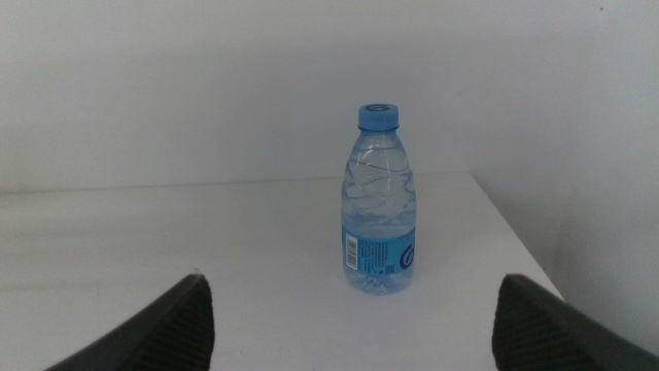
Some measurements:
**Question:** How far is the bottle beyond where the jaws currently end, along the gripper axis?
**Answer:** About 261mm

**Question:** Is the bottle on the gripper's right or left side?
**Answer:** Right

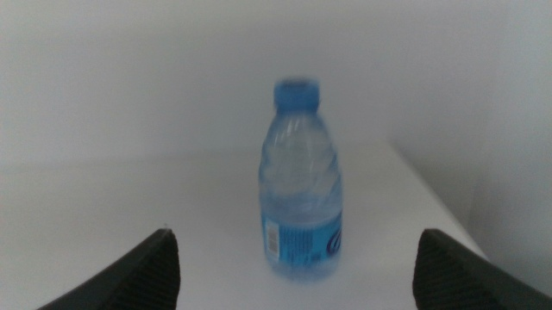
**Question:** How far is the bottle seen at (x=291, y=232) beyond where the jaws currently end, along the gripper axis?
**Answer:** About 158mm

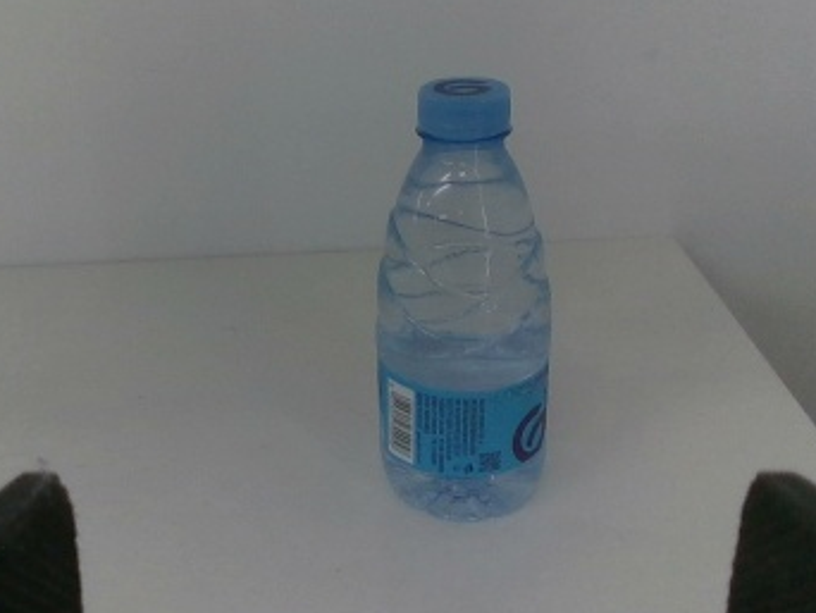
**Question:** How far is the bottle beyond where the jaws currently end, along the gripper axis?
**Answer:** About 259mm

